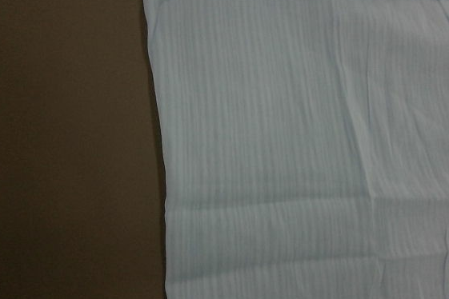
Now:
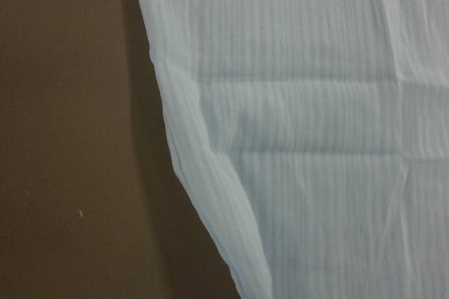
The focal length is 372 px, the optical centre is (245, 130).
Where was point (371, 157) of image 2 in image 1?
[354, 260]
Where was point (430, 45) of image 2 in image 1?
[393, 164]
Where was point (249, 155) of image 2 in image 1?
[259, 268]
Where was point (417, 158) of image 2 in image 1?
[389, 258]
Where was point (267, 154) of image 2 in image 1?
[274, 265]
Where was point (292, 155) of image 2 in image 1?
[293, 264]
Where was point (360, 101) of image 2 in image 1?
[343, 214]
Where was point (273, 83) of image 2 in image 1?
[274, 204]
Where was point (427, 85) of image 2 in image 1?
[393, 196]
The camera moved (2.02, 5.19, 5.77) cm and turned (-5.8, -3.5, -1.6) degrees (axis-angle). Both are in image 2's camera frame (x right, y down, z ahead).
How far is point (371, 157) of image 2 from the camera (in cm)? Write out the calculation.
Same point in image 1: (354, 260)
Lens distortion: small
With the camera's turn undone = (354, 260) rotated by (5.8, 3.5, 1.6) degrees = (372, 224)
Shift in y = 224 - 157 = 67 px
Pixels from centre = 224 - 130 = 94 px
Depth = (focal length * move down - pixels from centre * move ahead) / shift = (372 * 5.19 - 94 * 5.77) / 67 = (1930.68 - 542.38) / 67 = 1388.3 / 67 = 20.7 cm
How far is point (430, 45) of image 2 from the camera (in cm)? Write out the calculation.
Same point in image 1: (393, 164)
Lens distortion: small
With the camera's turn undone = (393, 164) rotated by (5.8, 3.5, 1.6) degrees = (419, 131)
Shift in y = 131 - 45 = 86 px
Pixels from centre = 131 - 130 = 1 px
Depth = (focal length * move down - pixels from centre * move ahead) / shift = (372 * 5.19 - 1 * 5.77) / 86 = (1930.68 - 5.77) / 86 = 1924.91 / 86 = 22.4 cm
